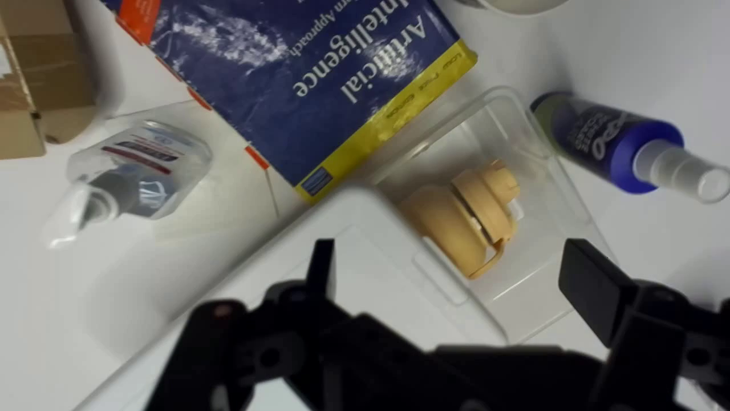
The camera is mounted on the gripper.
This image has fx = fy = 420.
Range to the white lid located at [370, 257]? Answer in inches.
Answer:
11.9 in
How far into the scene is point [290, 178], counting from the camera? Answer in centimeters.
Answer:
36.1 cm
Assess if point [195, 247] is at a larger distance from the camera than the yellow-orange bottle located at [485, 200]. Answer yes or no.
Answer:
Yes
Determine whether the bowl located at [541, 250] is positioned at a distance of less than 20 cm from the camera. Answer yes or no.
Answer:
No
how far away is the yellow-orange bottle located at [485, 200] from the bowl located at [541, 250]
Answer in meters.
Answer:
0.146 m
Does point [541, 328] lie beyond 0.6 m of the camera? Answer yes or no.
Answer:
No
